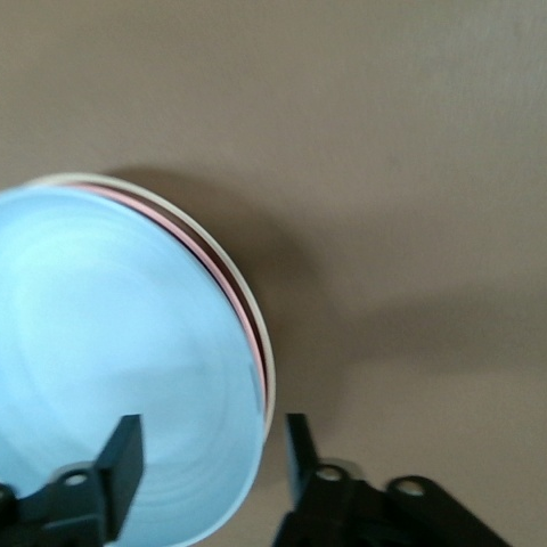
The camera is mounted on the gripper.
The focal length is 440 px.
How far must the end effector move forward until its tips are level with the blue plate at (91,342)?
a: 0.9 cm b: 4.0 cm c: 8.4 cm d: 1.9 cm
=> c: 8.4 cm
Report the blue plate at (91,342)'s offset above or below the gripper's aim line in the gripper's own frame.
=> up by 1.3 cm
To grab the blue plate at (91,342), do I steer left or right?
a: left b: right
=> a: left
